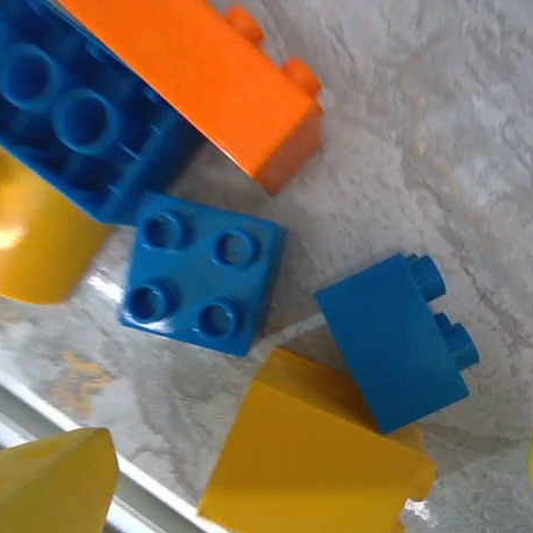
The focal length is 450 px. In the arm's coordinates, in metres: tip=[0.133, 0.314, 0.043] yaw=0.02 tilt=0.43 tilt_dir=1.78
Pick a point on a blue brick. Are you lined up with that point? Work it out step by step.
Blue brick: pixel (404, 351)
Going straight down, the gripper lands at: (323, 447)
Offset right in the image ~ 0.016 m
Offset up in the image ~ 0.021 m
Image right, in the arm's axes = (cos(yaw), sin(yaw)) = (cos(0.02), sin(0.02)) = (1.000, 0.020)
Image up, in the arm's axes = (-sin(yaw), cos(yaw)) = (-0.020, 1.000)
Move = offset right * image right + offset up * image up = 0.016 * (1.000, 0.020) + 0.021 * (-0.020, 1.000) = (0.016, 0.021) m
New position = tip + move = (0.133, 0.314) + (0.016, 0.021) = (0.149, 0.335) m
Length of the move = sqrt(0.016**2 + 0.021**2) = 0.026 m
Lined up (within 0.02 m)? 0.026 >= 0.02, so no
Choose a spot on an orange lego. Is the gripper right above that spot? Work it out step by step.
Orange lego: pixel (203, 60)
Going straight down, the gripper lands at: (323, 447)
Offset right in the image ~ -0.020 m
Offset up in the image ~ 0.077 m
Image right, in the arm's axes = (cos(yaw), sin(yaw)) = (cos(0.02), sin(0.02)) = (1.000, 0.020)
Image up, in the arm's axes = (-sin(yaw), cos(yaw)) = (-0.020, 1.000)
Move = offset right * image right + offset up * image up = -0.020 * (1.000, 0.020) + 0.077 * (-0.020, 1.000) = (-0.022, 0.077) m
New position = tip + move = (0.133, 0.314) + (-0.022, 0.077) = (0.111, 0.391) m
Length of the move = sqrt((-0.022)**2 + 0.077**2) = 0.080 m
Lined up (within 0.02 m)? 0.080 >= 0.02, so no
